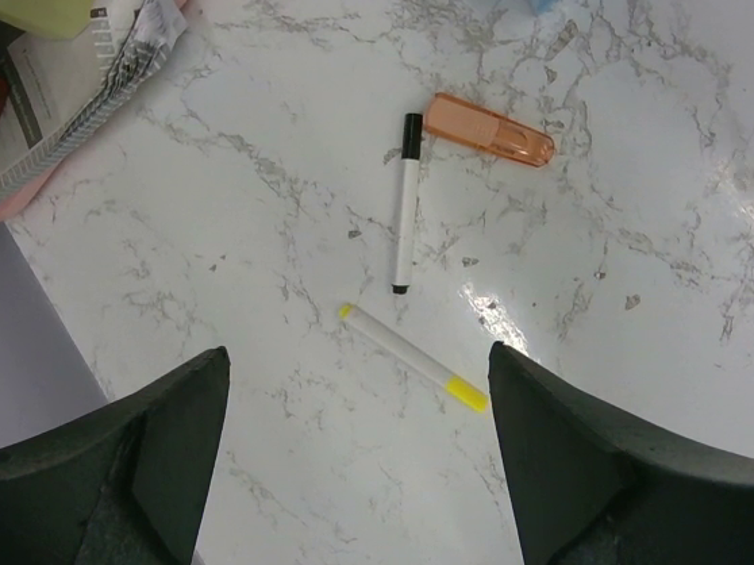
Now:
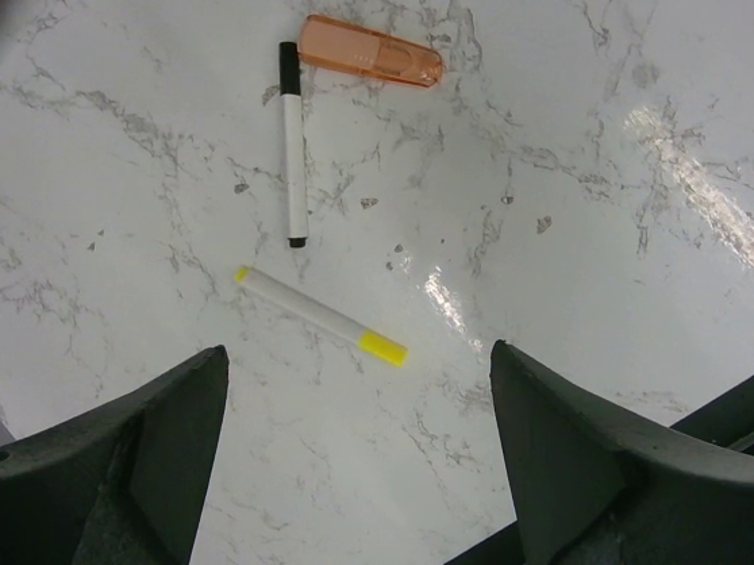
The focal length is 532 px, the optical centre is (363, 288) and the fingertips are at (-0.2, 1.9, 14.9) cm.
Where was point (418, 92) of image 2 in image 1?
[528, 170]
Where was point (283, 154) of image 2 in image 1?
[397, 209]
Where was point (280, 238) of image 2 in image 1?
[384, 283]
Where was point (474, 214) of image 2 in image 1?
[567, 284]
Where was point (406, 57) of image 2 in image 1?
[521, 139]
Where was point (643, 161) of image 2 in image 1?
[736, 256]
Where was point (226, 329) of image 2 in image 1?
[324, 356]
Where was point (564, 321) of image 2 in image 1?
[641, 392]
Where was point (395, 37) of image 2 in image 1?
[512, 119]
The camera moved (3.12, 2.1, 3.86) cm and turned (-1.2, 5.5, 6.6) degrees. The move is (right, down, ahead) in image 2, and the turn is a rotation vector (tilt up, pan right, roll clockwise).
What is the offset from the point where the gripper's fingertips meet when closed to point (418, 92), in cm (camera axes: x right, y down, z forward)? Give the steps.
Match in image 1: (528, 170)
Lens distortion: small
With the camera's turn undone = (528, 170) rotated by (1.2, -5.5, -6.6) degrees = (459, 146)
Disparity in y = 146 - 92 = 54 px
Pixels from centre = 146 - 288 = -142 px
Depth = (focal length * move down - pixels from centre * move ahead) / disparity = (532 * 2.1 - (-142) * 3.86) / 54 = (1117.2 - (-548.12)) / 54 = 1665.32 / 54 = 30.8 cm
Right of the camera = (x - centre x) * depth / focal length = (418 - 363) * 30.8 / 532 = 3.2 cm
Down from the camera = (y - centre y) * depth / focal length = (92 - 288) * 30.8 / 532 = -11.3 cm
Offset = (right, down, depth) - fingertips = (3.2, -11.3, 30.8) - (-0.2, 1.9, 14.9) = (3.4, -13.2, 15.9) cm
Would closing now pinch that exact spot? no
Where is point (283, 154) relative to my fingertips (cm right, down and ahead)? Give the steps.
Match in image 1: (397, 209)
Lens distortion: small
With the camera's turn undone = (397, 209) rotated by (1.2, -5.5, -6.6) degrees = (336, 197)
Disparity in x = 336 - 283 = 53 px
Pixels from centre = 336 - 363 = -27 px
Depth = (focal length * move right - pixels from centre * move ahead) / disparity = (532 * 3.12 - (-27) * 3.86) / 53 = (1659.84 - (-104.22)) / 53 = 1764.06 / 53 = 33.3 cm
Right of the camera = (x - centre x) * depth / focal length = (283 - 363) * 33.3 / 532 = -5.0 cm
Down from the camera = (y - centre y) * depth / focal length = (154 - 288) * 33.3 / 532 = -8.4 cm
Offset = (right, down, depth) - fingertips = (-5.0, -8.4, 33.3) - (-0.2, 1.9, 14.9) = (-4.8, -10.3, 18.4) cm
Would closing now pinch that exact spot? no
